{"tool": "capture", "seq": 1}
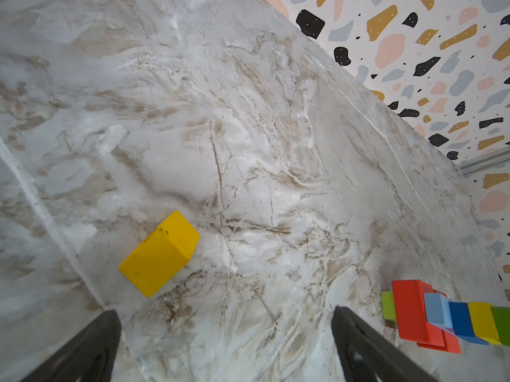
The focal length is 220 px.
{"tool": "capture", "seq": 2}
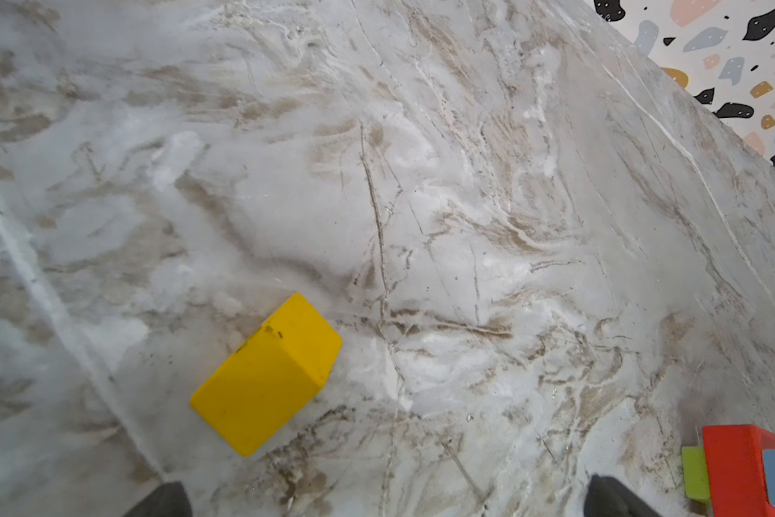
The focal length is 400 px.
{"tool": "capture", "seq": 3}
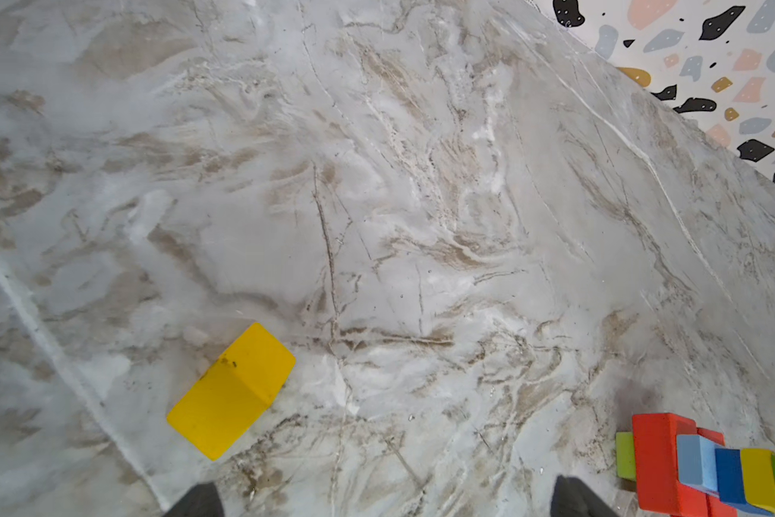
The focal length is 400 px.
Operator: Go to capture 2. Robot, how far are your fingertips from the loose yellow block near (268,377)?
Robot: Approximately 6.6 centimetres.
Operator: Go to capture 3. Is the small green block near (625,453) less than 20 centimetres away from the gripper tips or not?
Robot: no
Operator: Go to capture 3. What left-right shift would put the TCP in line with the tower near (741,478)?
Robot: 21.5 centimetres to the right or so.
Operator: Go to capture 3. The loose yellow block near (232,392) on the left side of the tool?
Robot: yes
